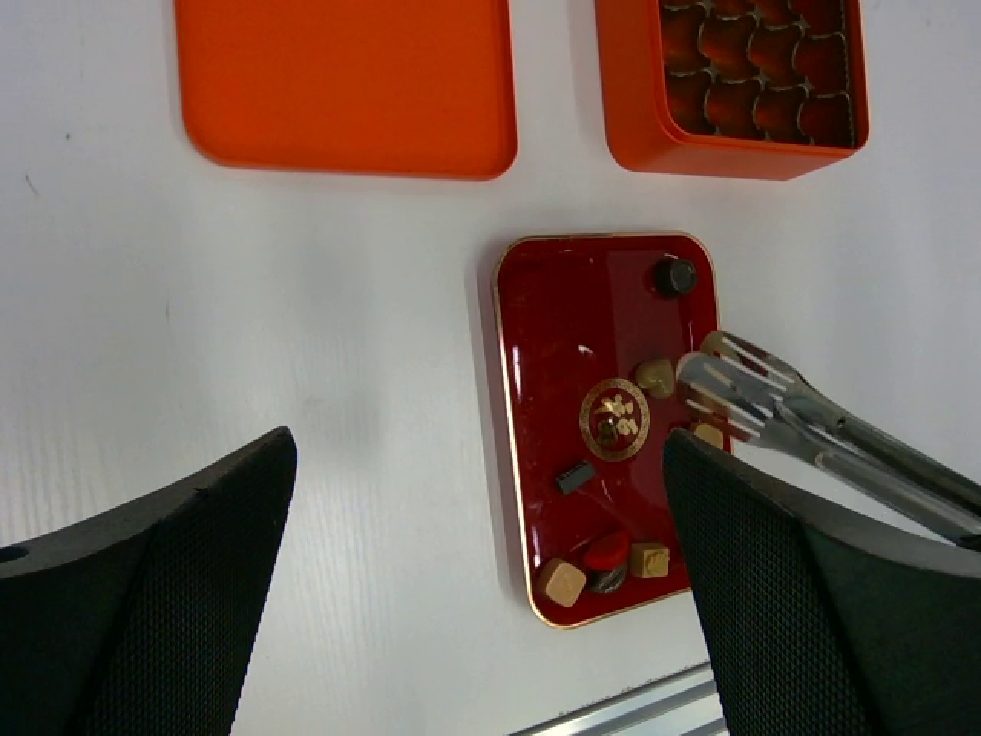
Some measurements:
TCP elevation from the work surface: 20 cm
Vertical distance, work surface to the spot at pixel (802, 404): 12 cm
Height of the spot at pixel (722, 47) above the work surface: 4 cm
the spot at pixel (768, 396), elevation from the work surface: 10 cm
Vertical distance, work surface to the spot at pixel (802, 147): 6 cm
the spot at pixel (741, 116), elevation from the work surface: 4 cm
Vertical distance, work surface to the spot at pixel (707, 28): 4 cm
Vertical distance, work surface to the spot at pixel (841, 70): 5 cm
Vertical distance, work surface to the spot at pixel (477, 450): 0 cm
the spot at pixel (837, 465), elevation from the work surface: 13 cm
